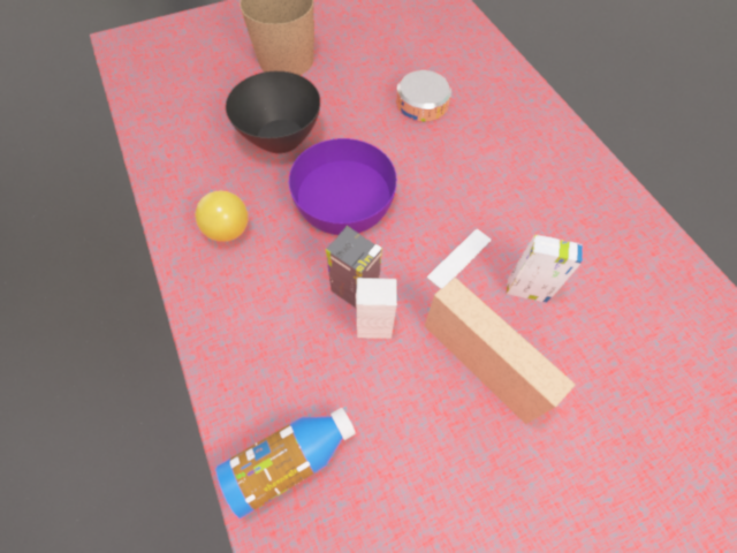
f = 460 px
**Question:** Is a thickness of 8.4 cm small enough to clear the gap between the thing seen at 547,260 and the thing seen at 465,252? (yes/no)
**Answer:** no

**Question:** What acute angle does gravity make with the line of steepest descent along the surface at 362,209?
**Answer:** 90°

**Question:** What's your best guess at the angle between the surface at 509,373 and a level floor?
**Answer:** 89°

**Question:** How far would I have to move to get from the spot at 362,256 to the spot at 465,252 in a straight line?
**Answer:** 18.1 cm

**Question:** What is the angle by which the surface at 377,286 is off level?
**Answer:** 0°

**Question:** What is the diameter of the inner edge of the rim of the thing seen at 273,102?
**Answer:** 13.3 cm

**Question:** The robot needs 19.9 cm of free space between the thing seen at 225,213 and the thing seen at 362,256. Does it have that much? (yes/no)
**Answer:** no

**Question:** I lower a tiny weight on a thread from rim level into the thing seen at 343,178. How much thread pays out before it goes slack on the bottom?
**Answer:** 3.8 cm

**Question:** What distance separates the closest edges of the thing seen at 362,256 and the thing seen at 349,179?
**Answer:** 4.7 cm

